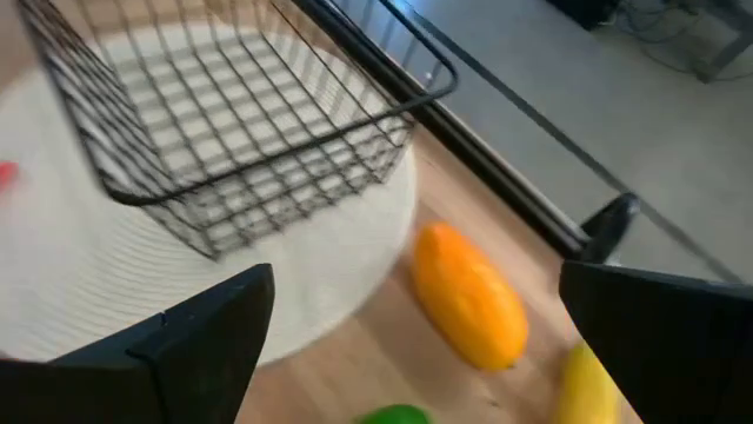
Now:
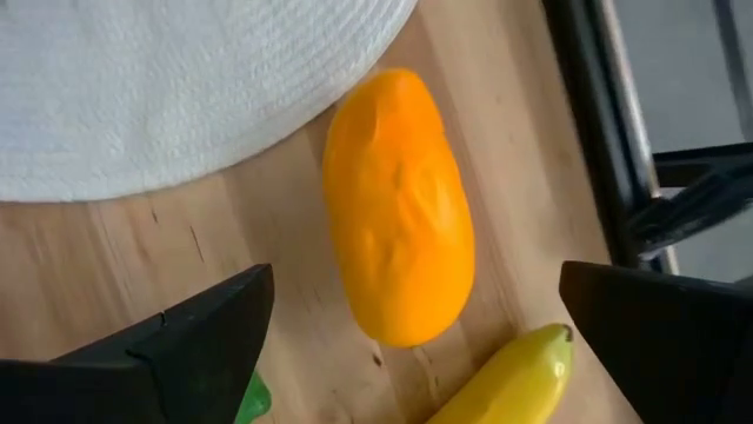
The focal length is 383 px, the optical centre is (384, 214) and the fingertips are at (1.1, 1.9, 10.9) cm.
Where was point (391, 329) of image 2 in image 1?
[491, 347]
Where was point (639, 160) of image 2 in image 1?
[571, 227]
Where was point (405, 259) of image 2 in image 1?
[485, 303]
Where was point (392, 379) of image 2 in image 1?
[511, 413]
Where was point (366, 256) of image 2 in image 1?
[464, 311]
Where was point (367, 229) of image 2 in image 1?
[459, 296]
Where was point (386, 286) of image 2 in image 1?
[481, 322]
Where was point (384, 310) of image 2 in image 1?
[484, 335]
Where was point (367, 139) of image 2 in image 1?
[437, 254]
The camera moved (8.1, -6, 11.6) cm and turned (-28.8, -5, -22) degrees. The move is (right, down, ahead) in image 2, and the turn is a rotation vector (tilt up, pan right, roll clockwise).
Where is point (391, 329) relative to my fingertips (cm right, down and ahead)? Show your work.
Same point in image 1: (491, 347)
Lens distortion: small
With the camera's turn undone = (491, 347) rotated by (28.8, 5, 22) degrees = (500, 190)
Shift in y = 190 - 329 = -139 px
Pixels from centre = 190 - 214 = -24 px
Depth = (focal length * move down - pixels from centre * move ahead) / shift = (383 * (-6) - (-24) * 11.6) / (-139) = (-2298 - (-278.4)) / (-139) = -2019.6 / (-139) = 14.5 cm
Right of the camera = (x - centre x) * depth / focal length = (391 - 384) * 14.5 / 383 = 0.3 cm
Down from the camera = (y - centre y) * depth / focal length = (329 - 214) * 14.5 / 383 = 4.4 cm
Offset = (right, down, depth) - fingertips = (0.3, 4.4, 14.5) - (1.1, 1.9, 10.9) = (-0.8, 2.5, 3.6) cm
Would the fingertips close on that exact spot? no
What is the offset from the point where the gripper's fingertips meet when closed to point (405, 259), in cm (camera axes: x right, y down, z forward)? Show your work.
Same point in image 1: (485, 303)
Lens distortion: small
With the camera's turn undone = (485, 303) rotated by (28.8, 5, 22) degrees = (516, 150)
Shift in x = 516 - 405 = 111 px
Pixels from centre = 516 - 384 = 132 px
Depth = (focal length * move right - pixels from centre * move ahead) / shift = (383 * 8.1 - 132 * 11.6) / 111 = (3102.3 - 1531.2) / 111 = 1571.1 / 111 = 14.2 cm
Right of the camera = (x - centre x) * depth / focal length = (405 - 384) * 14.2 / 383 = 0.8 cm
Down from the camera = (y - centre y) * depth / focal length = (259 - 214) * 14.2 / 383 = 1.7 cm
Offset = (right, down, depth) - fingertips = (0.8, 1.7, 14.2) - (1.1, 1.9, 10.9) = (-0.3, -0.2, 3.3) cm
Would the fingertips close on that exact spot? no
